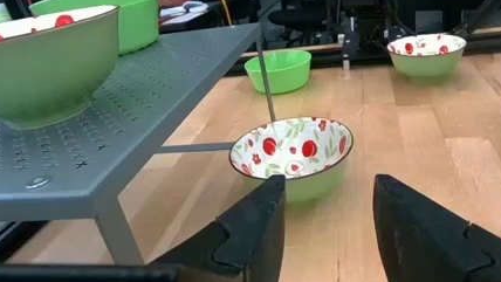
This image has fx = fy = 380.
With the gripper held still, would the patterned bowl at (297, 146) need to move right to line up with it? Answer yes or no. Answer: yes
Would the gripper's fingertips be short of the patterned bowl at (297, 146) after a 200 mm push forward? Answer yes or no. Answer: yes
